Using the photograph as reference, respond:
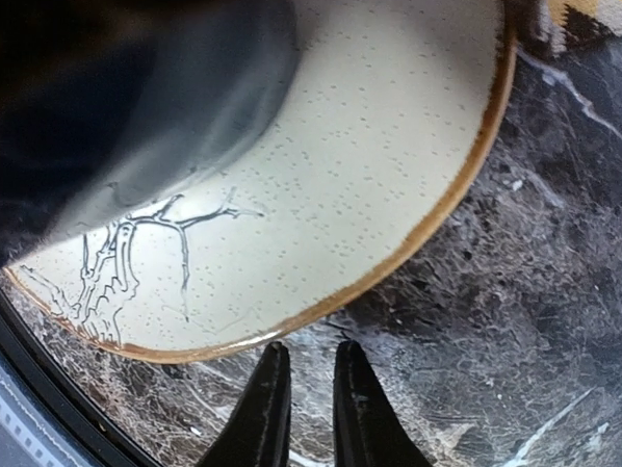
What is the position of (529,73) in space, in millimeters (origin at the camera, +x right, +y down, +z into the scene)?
(67, -49, 87)

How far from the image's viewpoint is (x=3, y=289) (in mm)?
137

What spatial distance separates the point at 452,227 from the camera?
0.101 meters

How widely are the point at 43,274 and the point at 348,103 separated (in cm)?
11.7

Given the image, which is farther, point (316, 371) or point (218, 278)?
point (316, 371)

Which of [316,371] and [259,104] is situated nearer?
[259,104]

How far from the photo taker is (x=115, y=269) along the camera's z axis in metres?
0.104

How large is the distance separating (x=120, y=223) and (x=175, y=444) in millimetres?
108

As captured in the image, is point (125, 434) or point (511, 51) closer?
point (511, 51)

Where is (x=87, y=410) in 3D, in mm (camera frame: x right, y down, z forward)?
(-116, 92, 145)

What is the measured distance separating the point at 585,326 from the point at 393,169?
95 millimetres

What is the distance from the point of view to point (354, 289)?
86 millimetres

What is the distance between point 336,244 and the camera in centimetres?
8.7

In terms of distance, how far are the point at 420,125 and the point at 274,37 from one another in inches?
1.69

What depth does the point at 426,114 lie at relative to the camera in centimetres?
8.2

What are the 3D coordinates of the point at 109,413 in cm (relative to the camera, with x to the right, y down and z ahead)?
(-9.9, 8.9, 14.2)

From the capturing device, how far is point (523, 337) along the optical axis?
105mm

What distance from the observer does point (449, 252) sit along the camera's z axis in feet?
0.337

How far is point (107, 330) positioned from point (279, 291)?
0.060 meters

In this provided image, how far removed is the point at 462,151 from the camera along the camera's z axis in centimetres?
8.1

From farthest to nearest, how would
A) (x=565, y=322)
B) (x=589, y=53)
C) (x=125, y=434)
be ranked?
(x=125, y=434) > (x=565, y=322) > (x=589, y=53)

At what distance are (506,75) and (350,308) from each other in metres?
0.085

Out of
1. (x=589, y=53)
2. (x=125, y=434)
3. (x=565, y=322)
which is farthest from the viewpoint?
(x=125, y=434)
